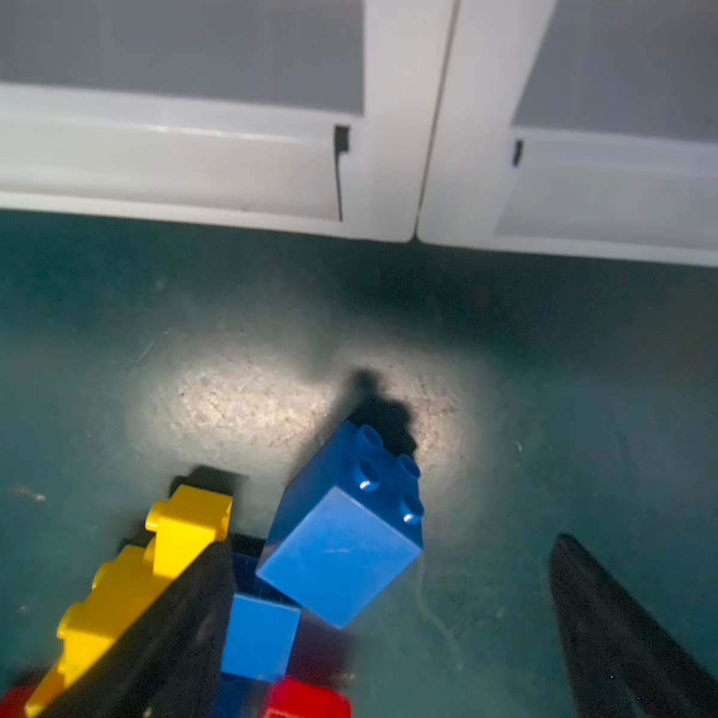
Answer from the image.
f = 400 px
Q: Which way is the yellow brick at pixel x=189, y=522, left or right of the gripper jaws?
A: left
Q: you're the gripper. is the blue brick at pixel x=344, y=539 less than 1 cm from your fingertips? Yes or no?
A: No.
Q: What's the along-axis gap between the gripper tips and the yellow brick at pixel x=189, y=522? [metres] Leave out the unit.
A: 0.032
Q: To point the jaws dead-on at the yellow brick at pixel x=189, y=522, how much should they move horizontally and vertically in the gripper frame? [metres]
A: left: 0.062 / down: 0.024
